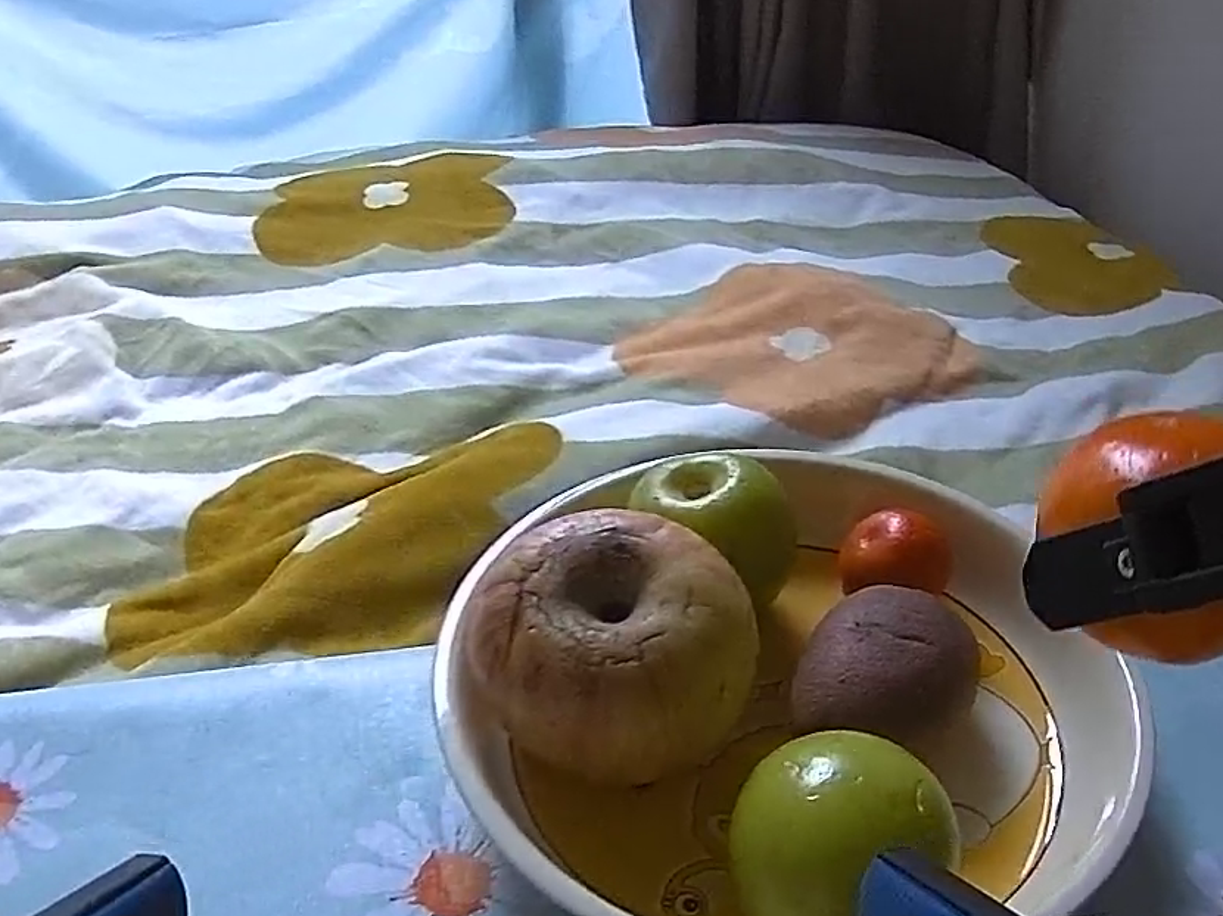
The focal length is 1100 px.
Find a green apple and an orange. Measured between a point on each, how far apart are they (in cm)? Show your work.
Green apple: at (830, 801), depth: about 23.1 cm
Orange: at (1132, 449), depth: about 19.8 cm
Gap across the image: about 9.4 cm
Depth gap = 23.1 - 19.8 = 3.3 cm
Straight-line distance = sqrt(gap across the image^2 + depth gap^2) = sqrt(9.4^2 + 3.3^2) = 10.0 cm
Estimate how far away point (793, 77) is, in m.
1.36
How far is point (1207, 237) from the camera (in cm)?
103.8
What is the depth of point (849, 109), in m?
1.37
